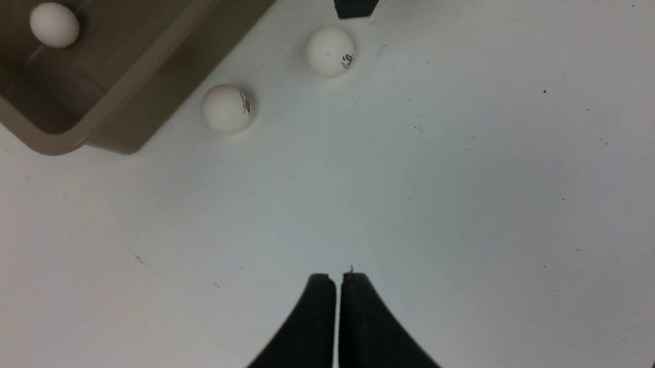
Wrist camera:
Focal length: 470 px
1. Work out how far the surface at (483, 64) is from the camera's viewpoint. Measure in centimetres.
~39.5 centimetres
2. Tell me how far into the scene the surface at (473, 318) sits, measured from the camera. Measure in centimetres.
~32.5 centimetres
3. Next, the distance between the surface at (497, 347) and the surface at (598, 351). Measure in centimetres.
~6.3 centimetres
4. the depth at the surface at (258, 312)? Measure in centimetres.
~34.8 centimetres
5. Need depth of the surface at (32, 350) from the camera. Measure in centimetres.
~36.4 centimetres
